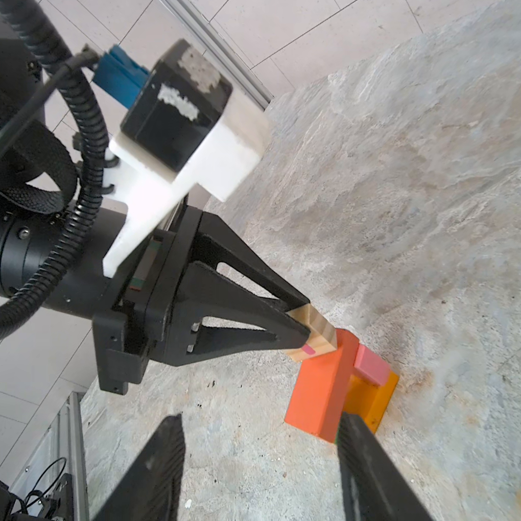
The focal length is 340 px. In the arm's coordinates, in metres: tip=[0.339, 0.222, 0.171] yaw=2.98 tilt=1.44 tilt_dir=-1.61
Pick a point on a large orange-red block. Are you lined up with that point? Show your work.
Large orange-red block: pixel (323, 396)
Where the gripper would land if lowered straight down: below the image
Offset right in the image: about -0.034 m
Offset up in the image: about 0.062 m
Image right, in the arm's axes = (cos(yaw), sin(yaw)) = (cos(2.98), sin(2.98)) = (-0.987, 0.161)
Image up, in the arm's axes = (-sin(yaw), cos(yaw)) = (-0.161, -0.987)
Move = offset right * image right + offset up * image up = -0.034 * (-0.987, 0.161) + 0.062 * (-0.161, -0.987) = (0.024, -0.067) m
Goal = tip + move = (0.339, 0.222) + (0.024, -0.067) = (0.363, 0.155) m
Distance to move = sqrt(0.024^2 + (-0.067)^2) = 0.071 m
Lined up (within 0.02 m)? 0.071 >= 0.02, so no
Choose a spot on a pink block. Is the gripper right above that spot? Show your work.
Pink block: pixel (369, 364)
Where the gripper would land if lowered straight down: below the image
Offset right in the image: about -0.012 m
Offset up in the image: about 0.083 m
Image right, in the arm's axes = (cos(yaw), sin(yaw)) = (cos(2.98), sin(2.98)) = (-0.987, 0.161)
Image up, in the arm's axes = (-sin(yaw), cos(yaw)) = (-0.161, -0.987)
Move = offset right * image right + offset up * image up = -0.012 * (-0.987, 0.161) + 0.083 * (-0.161, -0.987) = (-0.002, -0.084) m
Goal = tip + move = (0.339, 0.222) + (-0.002, -0.084) = (0.337, 0.138) m
Distance to move = sqrt((-0.002)^2 + (-0.084)^2) = 0.084 m
Lined up (within 0.02 m)? 0.084 >= 0.02, so no
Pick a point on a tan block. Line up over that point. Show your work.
Tan block: pixel (314, 337)
Where the gripper would land if lowered straight down: below the image
Offset right in the image: about -0.019 m
Offset up in the image: about 0.080 m
Image right, in the arm's axes = (cos(yaw), sin(yaw)) = (cos(2.98), sin(2.98)) = (-0.987, 0.161)
Image up, in the arm's axes = (-sin(yaw), cos(yaw)) = (-0.161, -0.987)
Move = offset right * image right + offset up * image up = -0.019 * (-0.987, 0.161) + 0.080 * (-0.161, -0.987) = (0.006, -0.082) m
Goal = tip + move = (0.339, 0.222) + (0.006, -0.082) = (0.345, 0.140) m
Distance to move = sqrt(0.006^2 + (-0.082)^2) = 0.082 m
Lined up before moving (within 0.02 m)? 0.082 >= 0.02, so no
